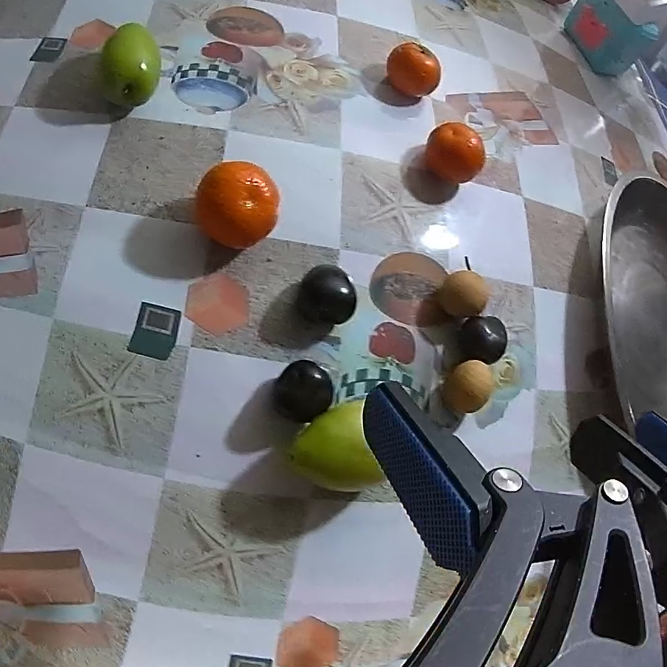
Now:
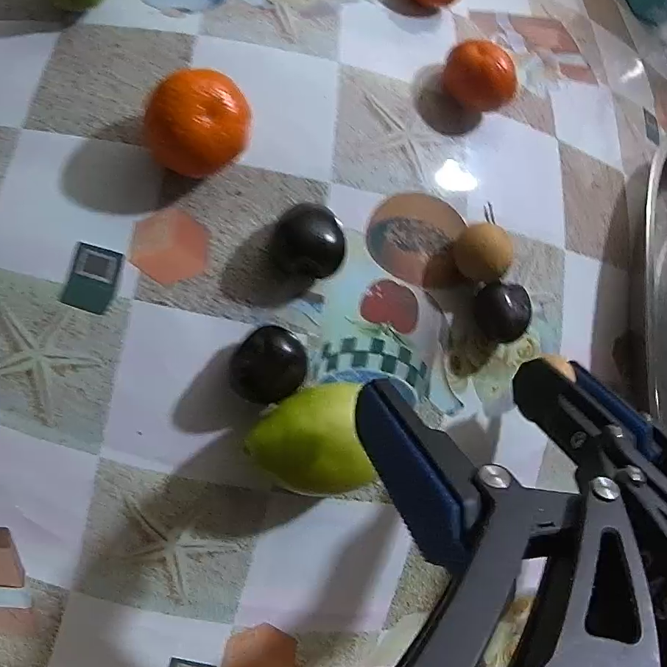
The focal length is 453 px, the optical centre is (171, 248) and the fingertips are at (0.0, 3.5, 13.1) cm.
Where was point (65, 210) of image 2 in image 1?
[128, 275]
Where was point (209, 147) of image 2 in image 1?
[251, 225]
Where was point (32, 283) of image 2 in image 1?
[102, 336]
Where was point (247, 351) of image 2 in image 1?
[286, 380]
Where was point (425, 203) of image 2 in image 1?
[415, 260]
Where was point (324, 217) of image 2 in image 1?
[338, 275]
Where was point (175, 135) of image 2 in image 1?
[224, 215]
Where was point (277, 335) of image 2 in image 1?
[308, 366]
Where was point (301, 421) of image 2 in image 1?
[334, 428]
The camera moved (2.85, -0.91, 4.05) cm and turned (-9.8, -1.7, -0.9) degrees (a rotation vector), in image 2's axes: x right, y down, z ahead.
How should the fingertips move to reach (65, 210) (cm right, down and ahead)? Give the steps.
In image 1: (128, 275)
Lens distortion: small
Corrected for the turn = (128, 275) rotated by (9.8, 1.7, 0.9) degrees = (142, 197)
Parallax in x = 142 - 65 = 77 px
Pixels from centre = 142 - 171 = -29 px
Depth = (focal length * move right - pixels from centre * move ahead) / parallax = (453 * 2.85 - (-29) * 4.05) / 77 = (1291.05 - (-117.45)) / 77 = 1408.5 / 77 = 18.3 cm
Right of the camera = (x - centre x) * depth / focal length = (65 - 171) * 18.3 / 453 = -4.3 cm
Down from the camera = (y - centre y) * depth / focal length = (210 - 248) * 18.3 / 453 = -1.5 cm
Offset = (right, down, depth) - fingertips = (-4.3, -1.5, 18.3) - (0.0, 3.5, 13.1) = (-4.3, -5.0, 5.2) cm
Between the fingers? no
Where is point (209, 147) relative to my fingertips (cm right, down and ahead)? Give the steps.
In image 1: (251, 225)
Lens distortion: small
Corrected for the turn = (251, 225) rotated by (9.8, 1.7, 0.9) degrees = (268, 147)
Parallax in x = 268 - 209 = 59 px
Pixels from centre = 268 - 171 = 97 px
Depth = (focal length * move right - pixels from centre * move ahead) / parallax = (453 * 2.85 - 97 * 4.05) / 59 = (1291.05 - 392.85) / 59 = 898.2 / 59 = 15.2 cm
Right of the camera = (x - centre x) * depth / focal length = (209 - 171) * 15.2 / 453 = 1.3 cm
Down from the camera = (y - centre y) * depth / focal length = (147 - 248) * 15.2 / 453 = -3.4 cm
Offset = (right, down, depth) - fingertips = (1.3, -3.4, 15.2) - (0.0, 3.5, 13.1) = (1.3, -6.9, 2.1) cm
Between the fingers? no
